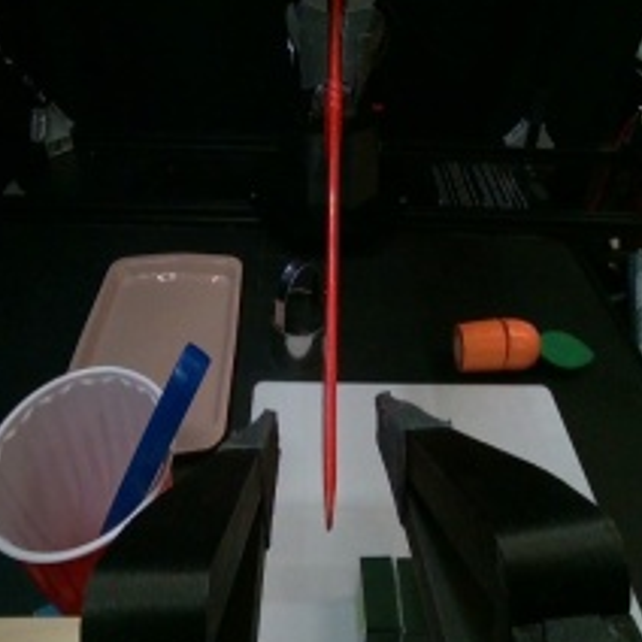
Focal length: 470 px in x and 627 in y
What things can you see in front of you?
A cup, a blue stick, a tray, a white board, a toy carrot, green blocks and a red stick

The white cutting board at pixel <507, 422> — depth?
approx. 46.4 centimetres

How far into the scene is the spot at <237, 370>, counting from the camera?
approx. 49.8 centimetres

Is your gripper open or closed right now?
Open

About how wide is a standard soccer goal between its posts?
A standard soccer goal is about 7.32 metres wide between its posts.

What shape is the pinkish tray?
It is a rectangle with rounded corners.

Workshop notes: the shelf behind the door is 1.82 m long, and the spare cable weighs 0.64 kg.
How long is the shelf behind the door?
1.82 m

